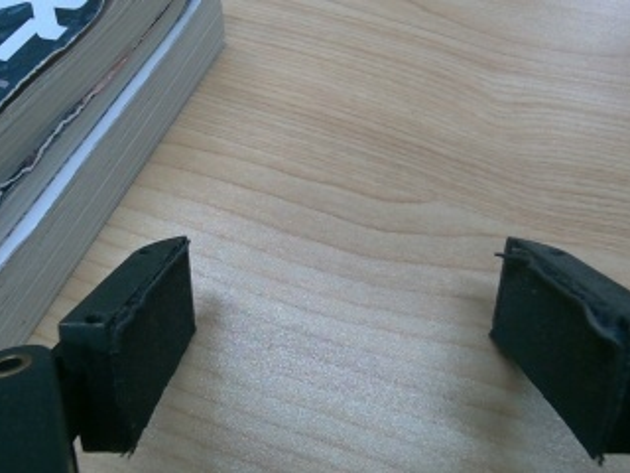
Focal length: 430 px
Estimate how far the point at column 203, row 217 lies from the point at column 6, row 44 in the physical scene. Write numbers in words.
six centimetres
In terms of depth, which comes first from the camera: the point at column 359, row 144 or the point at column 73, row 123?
the point at column 73, row 123
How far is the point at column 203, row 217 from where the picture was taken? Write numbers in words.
twelve centimetres
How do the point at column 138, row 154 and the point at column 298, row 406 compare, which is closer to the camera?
the point at column 298, row 406
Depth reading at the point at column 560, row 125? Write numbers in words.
fourteen centimetres
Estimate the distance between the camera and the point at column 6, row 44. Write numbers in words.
ten centimetres
